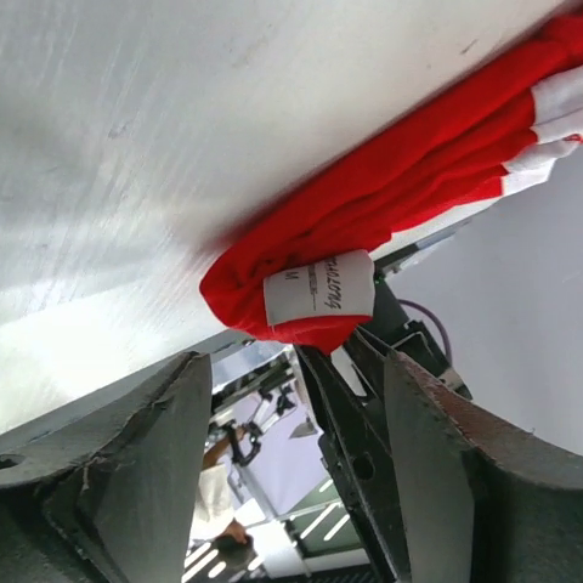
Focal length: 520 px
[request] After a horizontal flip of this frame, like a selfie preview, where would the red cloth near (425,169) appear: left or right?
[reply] Left.
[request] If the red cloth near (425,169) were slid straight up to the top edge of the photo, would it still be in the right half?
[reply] Yes.
